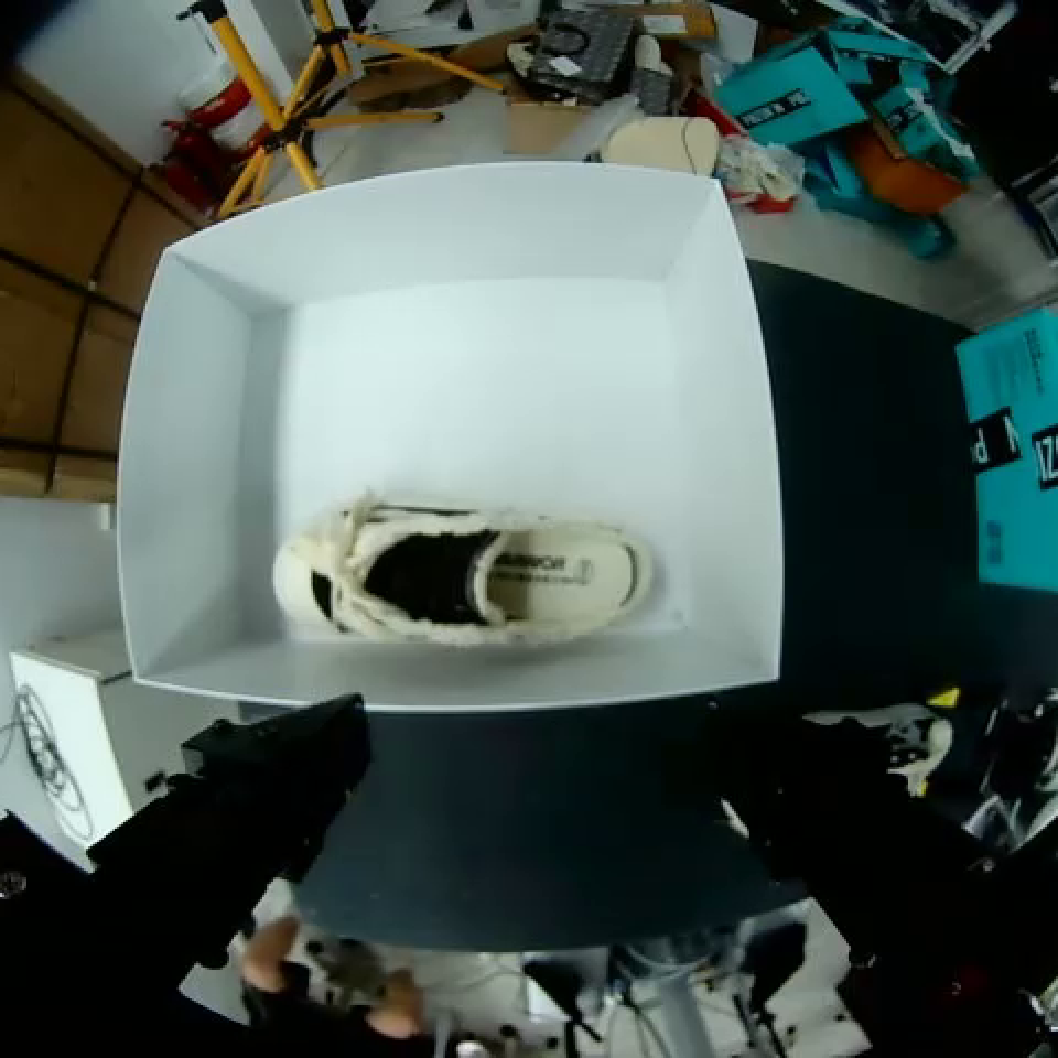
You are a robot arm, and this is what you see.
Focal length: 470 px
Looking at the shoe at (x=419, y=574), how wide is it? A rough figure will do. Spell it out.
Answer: seven centimetres
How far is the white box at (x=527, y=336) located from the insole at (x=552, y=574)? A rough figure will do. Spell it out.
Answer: eighteen centimetres
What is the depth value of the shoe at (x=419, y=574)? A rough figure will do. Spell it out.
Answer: twenty-eight centimetres
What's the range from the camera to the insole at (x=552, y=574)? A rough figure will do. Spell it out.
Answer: thirty-one centimetres
